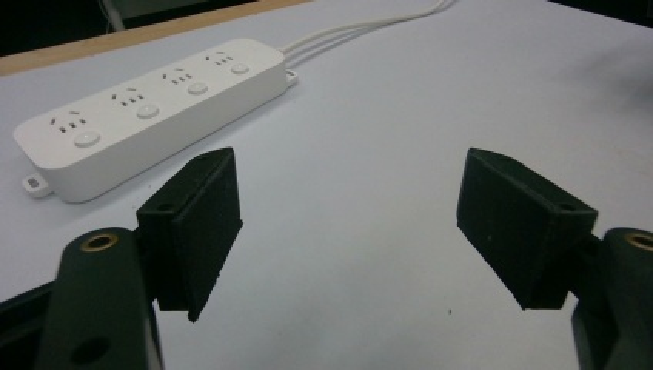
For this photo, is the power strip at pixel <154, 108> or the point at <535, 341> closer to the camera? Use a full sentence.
Of the two, the power strip at pixel <154, 108> and the point at <535, 341>, the one nearest the camera is the point at <535, 341>.

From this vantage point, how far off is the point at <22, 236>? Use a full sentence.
From where the picture was taken, the point at <22, 236> is about 0.201 m away.

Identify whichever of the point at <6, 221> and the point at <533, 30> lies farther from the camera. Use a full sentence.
Looking at the point at <6, 221> and the point at <533, 30>, the one further back is the point at <533, 30>.

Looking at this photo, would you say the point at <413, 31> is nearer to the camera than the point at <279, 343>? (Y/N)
N

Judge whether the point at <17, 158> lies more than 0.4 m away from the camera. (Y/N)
N

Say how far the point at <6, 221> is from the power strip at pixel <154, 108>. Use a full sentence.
From the point at <6, 221> to the power strip at pixel <154, 108> it is 0.113 m.

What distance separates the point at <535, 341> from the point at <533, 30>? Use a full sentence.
Measured in 3D, the distance from the point at <535, 341> to the point at <533, 30> is 0.433 m.

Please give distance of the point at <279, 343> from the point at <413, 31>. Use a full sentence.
The actual distance between the point at <279, 343> and the point at <413, 31> is close to 0.404 m.

